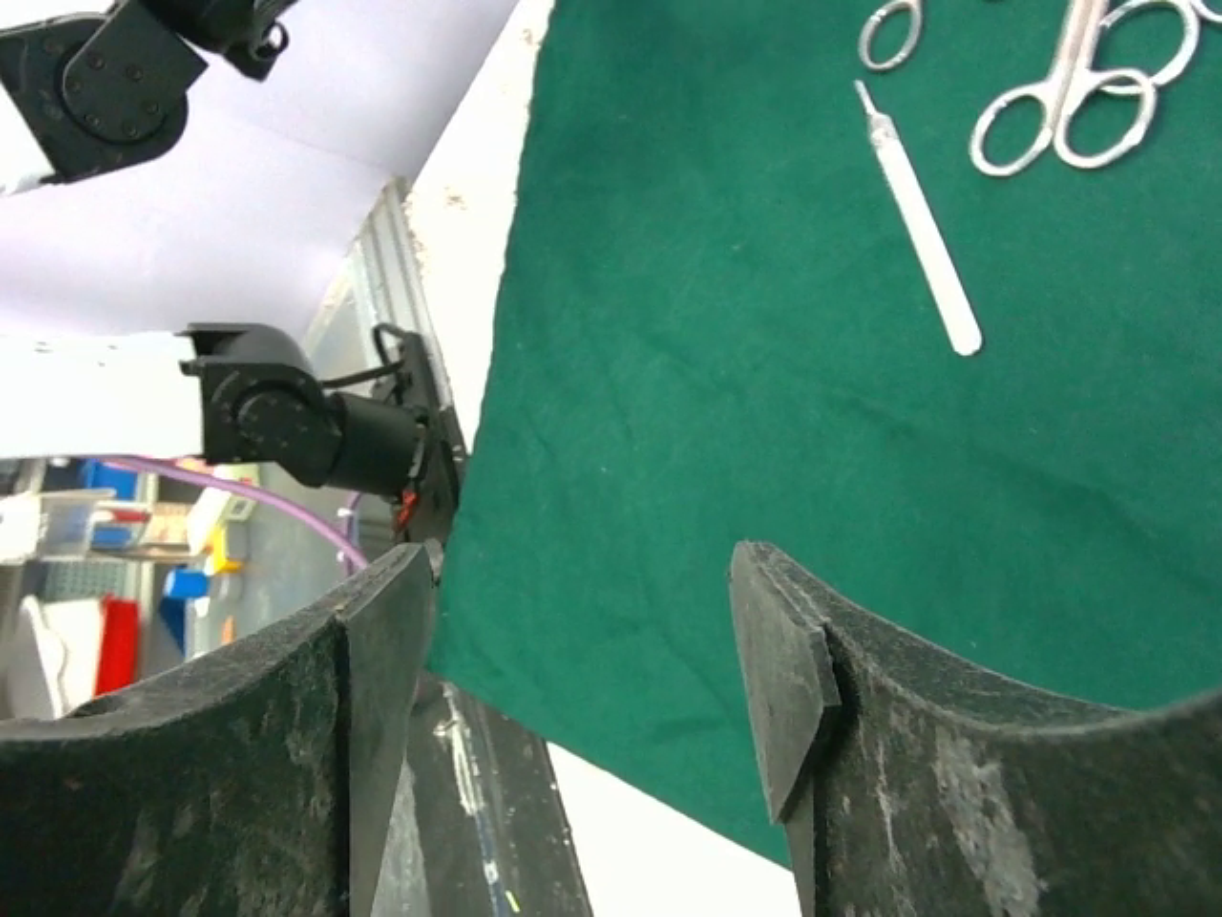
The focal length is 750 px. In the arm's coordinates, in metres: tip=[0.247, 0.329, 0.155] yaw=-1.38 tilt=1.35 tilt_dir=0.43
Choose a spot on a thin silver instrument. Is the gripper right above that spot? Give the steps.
Thin silver instrument: at (965, 335)
Spot straight below the gripper: (906, 621)
Gap right in the image ≈ 0.036 m
Gap up in the image ≈ 0.086 m
Image right, in the arm's axes = (cos(yaw), sin(yaw)) = (cos(-1.38), sin(-1.38)) = (0.190, -0.982)
Image up, in the arm's axes = (-sin(yaw), cos(yaw)) = (0.982, 0.190)
Move = gap right × image right + gap up × image up = 0.036 × (0.190, -0.982) + 0.086 × (0.982, 0.190) = (0.091, -0.019) m
New position = tip + move = (0.247, 0.329) + (0.091, -0.019) = (0.338, 0.310) m
Distance to move = √(0.091² + (-0.019)²) = 0.093 m
Lined up (within 0.02 m)? 0.093 ≥ 0.02, so no
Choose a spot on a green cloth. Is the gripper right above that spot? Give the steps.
Green cloth: at (728, 367)
Spot straight below the gripper: (906, 621)
Gap right in the image ≈ -0.058 m
Gap up in the image ≈ 0.111 m
Image right, in the arm's axes = (cos(yaw), sin(yaw)) = (cos(-1.38), sin(-1.38)) = (0.190, -0.982)
Image up, in the arm's axes = (-sin(yaw), cos(yaw)) = (0.982, 0.190)
Move = gap right × image right + gap up × image up = -0.058 × (0.190, -0.982) + 0.111 × (0.982, 0.190) = (0.098, 0.078) m
New position = tip + move = (0.247, 0.329) + (0.098, 0.078) = (0.345, 0.407) m
Distance to move = √(0.098² + 0.078²) = 0.125 m
Lined up (within 0.02 m)? 0.125 ≥ 0.02, so no
